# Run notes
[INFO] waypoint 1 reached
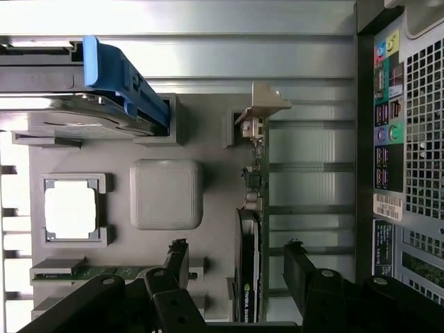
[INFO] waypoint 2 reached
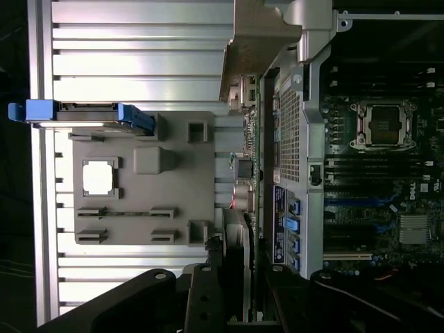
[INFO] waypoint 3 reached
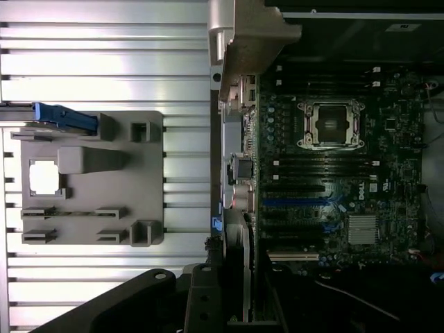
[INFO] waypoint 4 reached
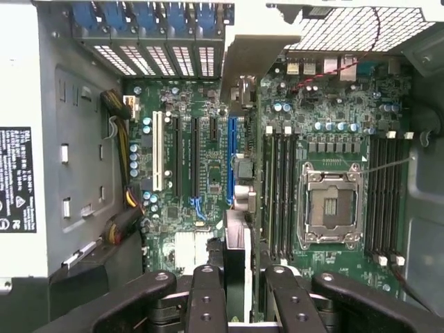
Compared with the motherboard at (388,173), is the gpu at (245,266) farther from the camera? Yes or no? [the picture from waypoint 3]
no

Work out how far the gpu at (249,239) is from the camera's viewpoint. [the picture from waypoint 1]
approx. 18 centimeters

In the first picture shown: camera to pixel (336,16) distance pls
approx. 25 centimeters

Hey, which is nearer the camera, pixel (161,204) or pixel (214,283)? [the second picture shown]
pixel (214,283)

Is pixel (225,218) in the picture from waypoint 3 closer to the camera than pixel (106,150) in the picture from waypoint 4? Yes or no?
yes

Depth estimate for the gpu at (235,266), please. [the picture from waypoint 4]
approx. 12 centimeters

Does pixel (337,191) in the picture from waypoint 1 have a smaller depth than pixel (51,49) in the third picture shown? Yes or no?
yes

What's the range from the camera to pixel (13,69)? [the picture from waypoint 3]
approx. 42 centimeters

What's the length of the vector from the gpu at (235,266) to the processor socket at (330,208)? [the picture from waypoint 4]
approx. 23 centimeters

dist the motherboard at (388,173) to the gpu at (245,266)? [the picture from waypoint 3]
approx. 38 centimeters

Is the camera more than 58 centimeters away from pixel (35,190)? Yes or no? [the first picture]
no

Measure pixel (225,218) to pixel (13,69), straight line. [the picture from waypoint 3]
approx. 47 centimeters

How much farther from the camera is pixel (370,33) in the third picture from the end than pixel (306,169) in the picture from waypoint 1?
4 centimeters

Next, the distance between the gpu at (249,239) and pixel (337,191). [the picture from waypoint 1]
approx. 12 centimeters

